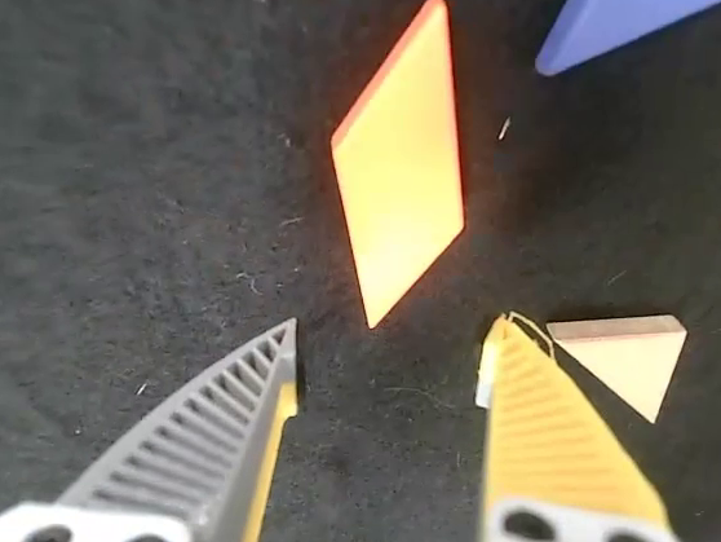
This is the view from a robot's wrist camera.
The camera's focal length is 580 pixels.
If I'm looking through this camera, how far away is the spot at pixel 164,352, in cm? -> 16.0 cm
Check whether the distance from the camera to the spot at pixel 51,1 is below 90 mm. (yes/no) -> no
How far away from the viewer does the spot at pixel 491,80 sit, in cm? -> 12.7 cm
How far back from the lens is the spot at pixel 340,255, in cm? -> 14.8 cm
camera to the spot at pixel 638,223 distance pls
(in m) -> 0.150 m
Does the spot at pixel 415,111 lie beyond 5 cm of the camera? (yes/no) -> yes
